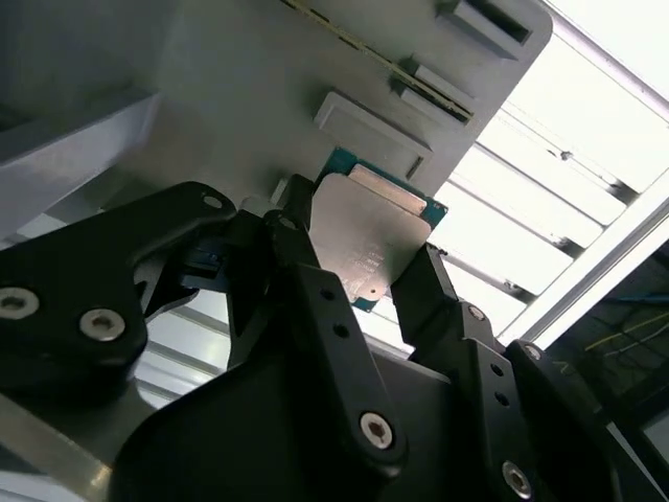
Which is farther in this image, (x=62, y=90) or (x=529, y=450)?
(x=62, y=90)

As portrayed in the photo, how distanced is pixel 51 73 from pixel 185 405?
0.20 meters

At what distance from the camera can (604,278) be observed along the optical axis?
25.1 cm

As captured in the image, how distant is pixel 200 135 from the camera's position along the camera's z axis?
0.20m

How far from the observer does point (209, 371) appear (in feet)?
0.96

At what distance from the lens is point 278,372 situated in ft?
0.24

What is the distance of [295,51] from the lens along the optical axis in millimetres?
184

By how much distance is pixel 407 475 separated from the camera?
0.209ft

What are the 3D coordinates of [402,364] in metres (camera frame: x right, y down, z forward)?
(0.015, 0.025, 0.088)

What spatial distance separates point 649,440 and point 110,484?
55.91 inches

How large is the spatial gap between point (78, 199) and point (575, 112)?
261 mm

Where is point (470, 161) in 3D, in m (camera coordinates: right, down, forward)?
(0.072, -0.046, 0.216)

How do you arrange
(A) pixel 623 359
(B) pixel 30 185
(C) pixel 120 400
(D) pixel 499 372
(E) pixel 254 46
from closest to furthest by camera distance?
(C) pixel 120 400 → (D) pixel 499 372 → (B) pixel 30 185 → (E) pixel 254 46 → (A) pixel 623 359

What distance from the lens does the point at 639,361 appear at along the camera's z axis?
139.7 cm

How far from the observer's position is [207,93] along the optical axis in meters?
0.19

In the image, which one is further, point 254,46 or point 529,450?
point 254,46

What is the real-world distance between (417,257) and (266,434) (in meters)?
0.10

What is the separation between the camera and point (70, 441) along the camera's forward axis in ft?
0.17

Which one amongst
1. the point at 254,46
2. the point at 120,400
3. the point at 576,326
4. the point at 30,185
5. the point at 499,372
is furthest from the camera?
the point at 576,326

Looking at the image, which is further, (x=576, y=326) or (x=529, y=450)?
(x=576, y=326)

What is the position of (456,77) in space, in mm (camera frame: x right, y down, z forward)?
(57, -78, 189)

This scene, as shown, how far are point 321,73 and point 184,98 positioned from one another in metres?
0.07

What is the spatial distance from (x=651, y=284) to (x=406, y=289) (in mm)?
1410
